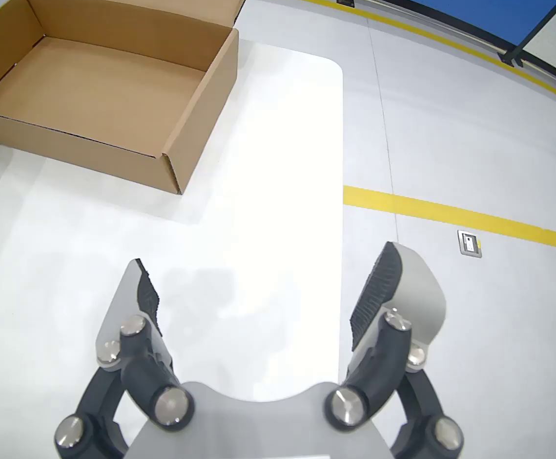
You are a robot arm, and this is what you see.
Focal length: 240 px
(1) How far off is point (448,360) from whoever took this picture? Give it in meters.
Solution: About 0.791 meters.
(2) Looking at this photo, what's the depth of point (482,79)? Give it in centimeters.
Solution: I'd estimate 142.3 centimeters.
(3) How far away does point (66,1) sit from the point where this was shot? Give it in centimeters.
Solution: Around 27.5 centimeters.
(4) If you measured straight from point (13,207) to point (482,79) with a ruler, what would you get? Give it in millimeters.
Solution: Estimated: 2197 millimeters.
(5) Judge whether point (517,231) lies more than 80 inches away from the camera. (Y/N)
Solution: N
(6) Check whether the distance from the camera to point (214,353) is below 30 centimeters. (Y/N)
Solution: Y
